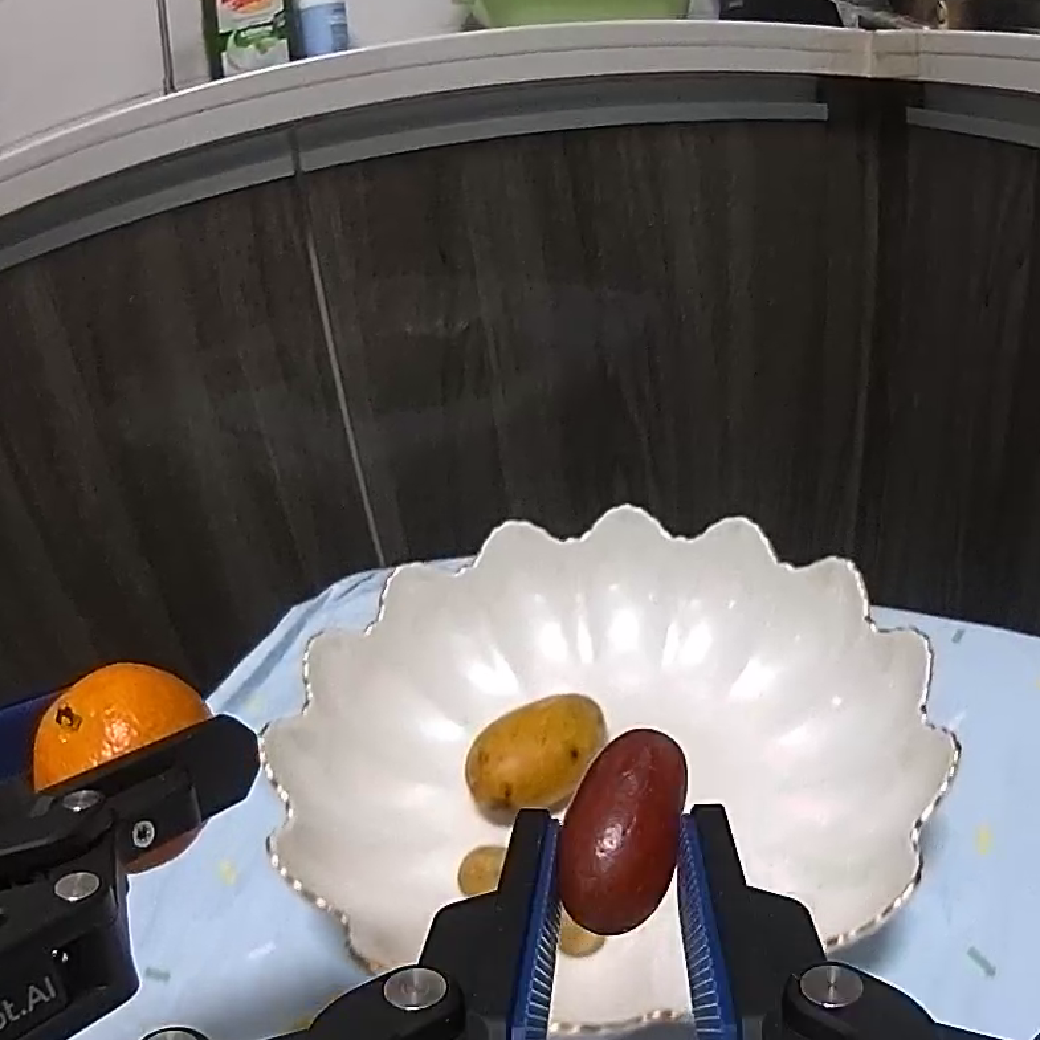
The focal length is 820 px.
Is the dark red oval fruit near column 615, row 837 a place that the bowl near column 762, row 664 reaches by moving closer to the camera or farther from the camera? closer
which way would the bowl near column 762, row 664 have to go, left or right, to be in the middle of the frame horizontally? left
